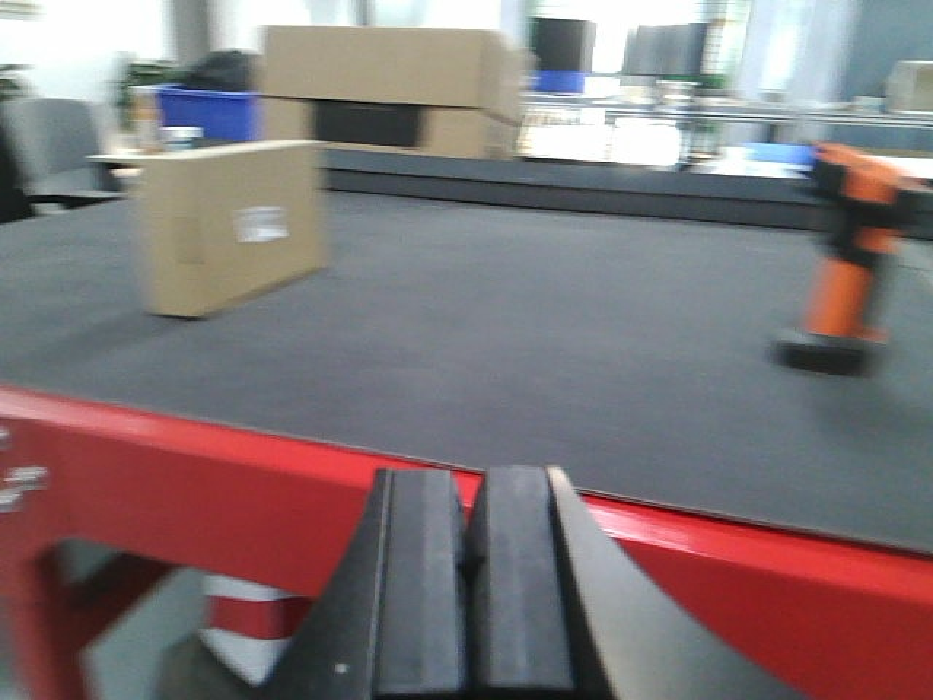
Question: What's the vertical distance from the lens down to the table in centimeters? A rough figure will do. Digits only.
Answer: 23

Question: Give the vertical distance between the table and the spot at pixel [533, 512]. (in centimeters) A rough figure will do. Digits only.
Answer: 17

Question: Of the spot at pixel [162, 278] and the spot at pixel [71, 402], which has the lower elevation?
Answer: spot at pixel [71, 402]

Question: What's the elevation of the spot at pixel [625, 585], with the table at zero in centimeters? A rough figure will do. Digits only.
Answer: 17

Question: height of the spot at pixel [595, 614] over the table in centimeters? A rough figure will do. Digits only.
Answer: 17

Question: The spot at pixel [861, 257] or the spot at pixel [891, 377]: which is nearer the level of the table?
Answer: spot at pixel [891, 377]

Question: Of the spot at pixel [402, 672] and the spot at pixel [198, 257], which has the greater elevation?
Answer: spot at pixel [402, 672]

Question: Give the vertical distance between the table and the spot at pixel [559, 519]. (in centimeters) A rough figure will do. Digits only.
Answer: 17

